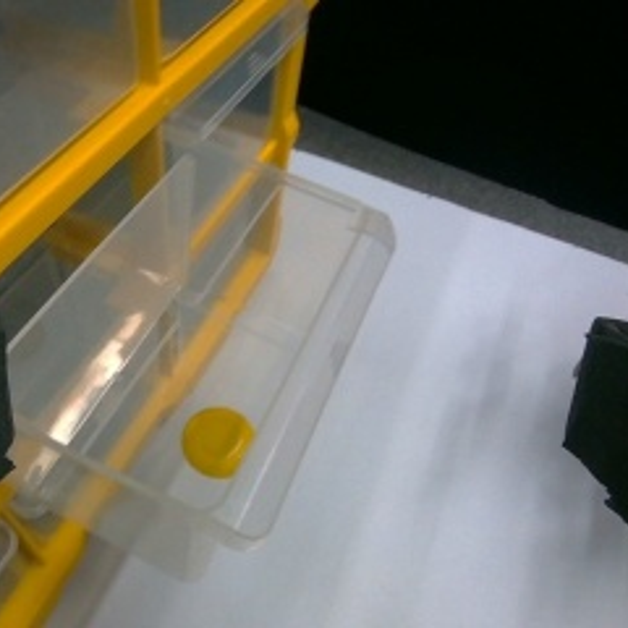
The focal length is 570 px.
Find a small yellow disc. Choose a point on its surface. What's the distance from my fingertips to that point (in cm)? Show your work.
Where the fingertips would meet: pixel (284, 352), depth ≈ 11.4 cm
Small yellow disc: pixel (218, 435), depth ≈ 20.8 cm
Ahead = object depth − fingertip depth = 20.8 − 11.4 = 9.4 cm
Right of the fingertips ≈ -1.6 cm
Down from the fingertips ≈ 3.7 cm
Straight-line distance = √(ahead² + right² + down²) = √(9.4² + (-1.6)² + 3.7²) = 10.2 cm
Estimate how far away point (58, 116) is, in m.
0.160
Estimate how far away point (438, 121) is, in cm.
141.5
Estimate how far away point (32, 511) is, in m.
0.229
